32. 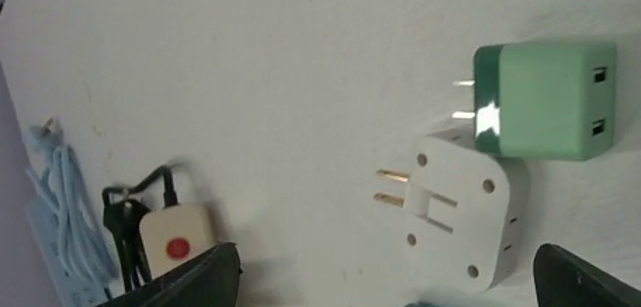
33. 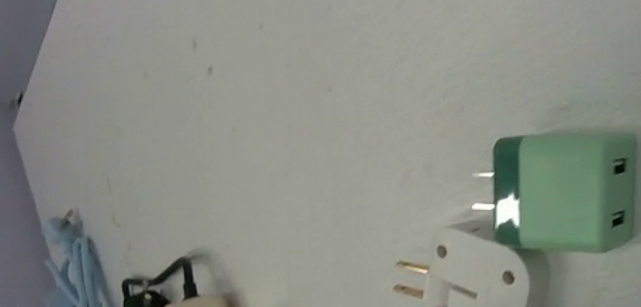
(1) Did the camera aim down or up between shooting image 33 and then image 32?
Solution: down
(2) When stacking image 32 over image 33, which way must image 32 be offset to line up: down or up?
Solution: down
